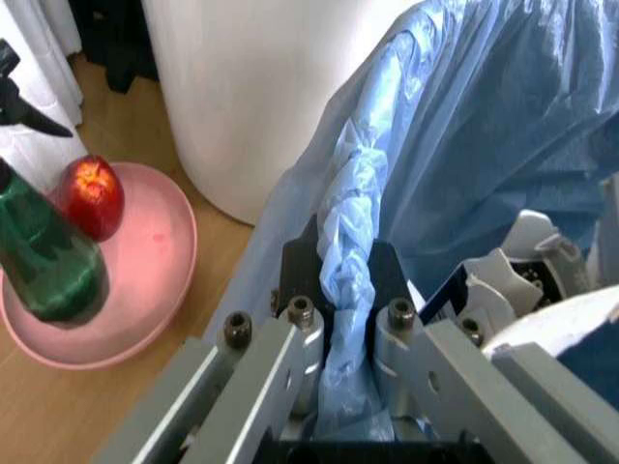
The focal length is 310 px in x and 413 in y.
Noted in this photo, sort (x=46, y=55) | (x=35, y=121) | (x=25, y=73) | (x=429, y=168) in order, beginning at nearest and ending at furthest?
(x=429, y=168), (x=35, y=121), (x=25, y=73), (x=46, y=55)

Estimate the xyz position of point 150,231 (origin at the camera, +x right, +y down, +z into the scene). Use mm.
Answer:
(-212, -2, 422)

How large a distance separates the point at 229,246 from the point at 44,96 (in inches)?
9.60

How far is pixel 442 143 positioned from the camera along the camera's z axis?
0.202 metres

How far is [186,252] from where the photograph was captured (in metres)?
0.414

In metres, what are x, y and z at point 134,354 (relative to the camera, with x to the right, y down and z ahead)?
(-0.206, 0.109, 0.373)

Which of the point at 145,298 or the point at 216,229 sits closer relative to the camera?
the point at 145,298

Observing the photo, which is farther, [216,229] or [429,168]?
[216,229]

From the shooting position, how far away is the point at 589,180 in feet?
0.614

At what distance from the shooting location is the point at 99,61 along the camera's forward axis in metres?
0.538

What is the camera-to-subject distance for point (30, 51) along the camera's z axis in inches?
12.41

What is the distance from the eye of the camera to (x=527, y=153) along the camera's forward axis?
0.192 m

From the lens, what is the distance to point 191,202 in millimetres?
464

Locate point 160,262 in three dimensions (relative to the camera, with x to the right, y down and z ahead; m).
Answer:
(-0.192, 0.029, 0.408)

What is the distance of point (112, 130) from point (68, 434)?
327 millimetres

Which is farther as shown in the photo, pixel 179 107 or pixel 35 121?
pixel 179 107

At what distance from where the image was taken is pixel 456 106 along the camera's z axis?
0.187 m

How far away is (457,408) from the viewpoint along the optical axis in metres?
0.070

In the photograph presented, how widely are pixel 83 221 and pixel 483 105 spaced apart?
416 mm

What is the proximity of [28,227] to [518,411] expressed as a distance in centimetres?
37.3

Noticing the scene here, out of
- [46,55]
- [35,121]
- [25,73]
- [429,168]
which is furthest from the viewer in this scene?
[46,55]

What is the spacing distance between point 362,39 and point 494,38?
5.57 inches

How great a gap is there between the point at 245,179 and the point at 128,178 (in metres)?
0.174
